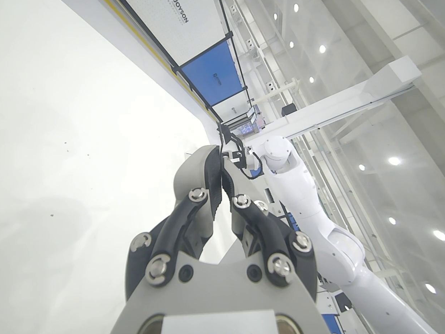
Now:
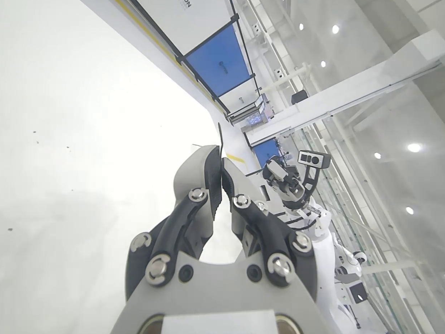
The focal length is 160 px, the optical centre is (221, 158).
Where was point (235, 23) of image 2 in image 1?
[229, 39]
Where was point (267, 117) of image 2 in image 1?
[259, 127]
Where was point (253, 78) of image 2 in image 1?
[245, 90]
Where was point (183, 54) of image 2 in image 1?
[179, 64]
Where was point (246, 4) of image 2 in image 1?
[240, 20]
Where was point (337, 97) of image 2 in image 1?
[323, 111]
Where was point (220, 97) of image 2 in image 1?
[214, 107]
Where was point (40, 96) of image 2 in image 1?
[65, 113]
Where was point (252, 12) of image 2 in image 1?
[246, 28]
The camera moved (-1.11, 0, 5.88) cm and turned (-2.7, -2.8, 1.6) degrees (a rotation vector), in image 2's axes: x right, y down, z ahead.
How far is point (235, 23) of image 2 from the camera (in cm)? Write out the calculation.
Same point in image 1: (229, 39)
Lens distortion: small
Without the rotation = (229, 39) rotated by (2.7, 2.8, -1.6) degrees = (234, 26)
Parallax in y = 26 - 23 = 3 px, too small to triangulate
Depth ≈ 211.4 cm
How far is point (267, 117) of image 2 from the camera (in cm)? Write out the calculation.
Same point in image 1: (259, 127)
Lens distortion: small
Without the rotation = (259, 127) rotated by (2.7, 2.8, -1.6) degrees = (267, 117)
Parallax in x = 267 - 267 = 0 px, too small to triangulate
Depth ≈ 412.7 cm
